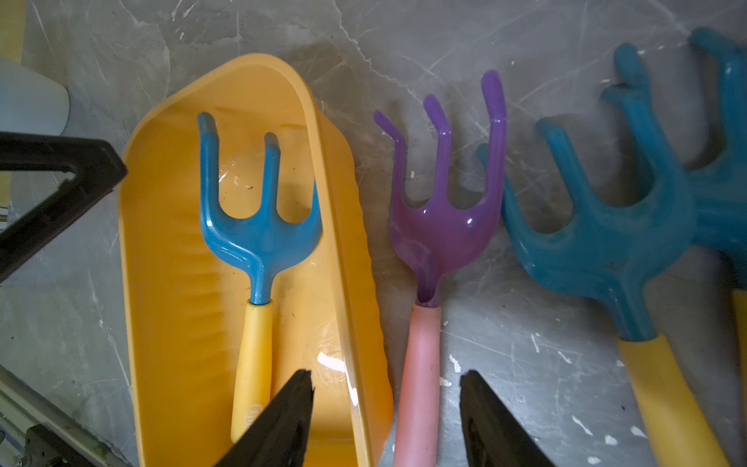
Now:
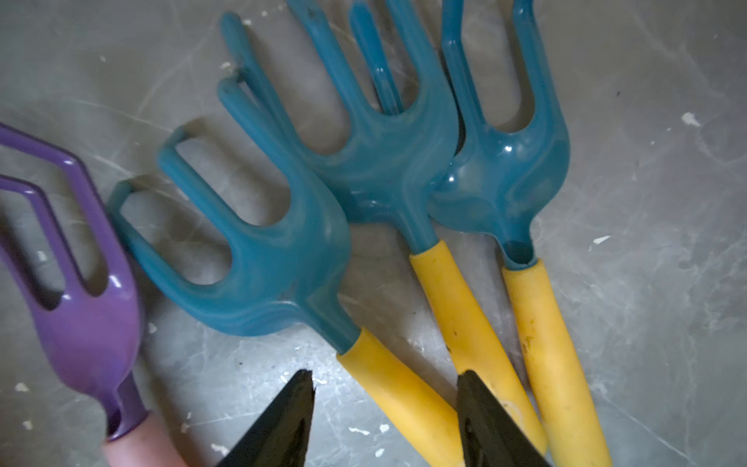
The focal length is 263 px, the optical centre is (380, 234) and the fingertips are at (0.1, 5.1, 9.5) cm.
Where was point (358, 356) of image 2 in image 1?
[644, 353]
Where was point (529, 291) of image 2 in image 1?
out of view
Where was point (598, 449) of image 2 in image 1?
out of view
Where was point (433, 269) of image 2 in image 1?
out of view
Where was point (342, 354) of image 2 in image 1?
[629, 343]
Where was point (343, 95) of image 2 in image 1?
[723, 125]
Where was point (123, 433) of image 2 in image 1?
[428, 306]
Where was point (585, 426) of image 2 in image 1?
out of view
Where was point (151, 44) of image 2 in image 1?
[552, 58]
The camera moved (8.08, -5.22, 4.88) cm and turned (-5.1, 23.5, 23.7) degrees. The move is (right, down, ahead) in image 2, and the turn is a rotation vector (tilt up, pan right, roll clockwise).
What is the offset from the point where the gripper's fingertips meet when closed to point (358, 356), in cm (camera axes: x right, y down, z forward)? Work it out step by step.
Same point in image 1: (644, 353)
Lens distortion: small
Corrected for the turn = (644, 353) rotated by (5.1, -23.5, -23.7) degrees = (496, 234)
Disparity in x = 496 - 358 = 138 px
Pixels from centre = 496 - 380 = 116 px
Depth = (focal length * move right - pixels from centre * move ahead) / disparity = (263 * 8.08 - 116 * 4.88) / 138 = (2125.04 - 566.08) / 138 = 1558.96 / 138 = 11.3 cm
Right of the camera ~ -1.0 cm
Down from the camera ~ 4.9 cm
From the fingertips = (right, down, depth) - fingertips = (-1.0, 4.9, 11.3) - (0.1, 5.1, 9.5) = (-1.1, -0.2, 1.8) cm
Would closing now pinch that exact spot? no
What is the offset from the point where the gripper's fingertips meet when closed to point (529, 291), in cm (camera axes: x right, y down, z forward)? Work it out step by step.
Same point in image 1: out of view, so can't triangulate
Estimated depth ~ 11.5 cm
Right of the camera ~ 6.5 cm
Down from the camera ~ 2.3 cm
From the fingertips = (right, down, depth) - fingertips = (6.5, 2.3, 11.5) - (0.1, 5.1, 9.5) = (6.4, -2.8, 2.0) cm
Would closing now pinch that exact spot? no
